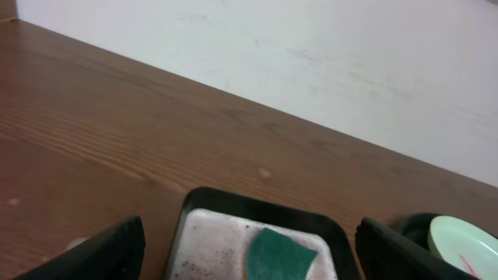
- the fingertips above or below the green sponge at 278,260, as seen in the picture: above
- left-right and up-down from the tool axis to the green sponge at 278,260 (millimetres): 27 to the right and 140 down
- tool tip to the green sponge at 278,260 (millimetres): 173
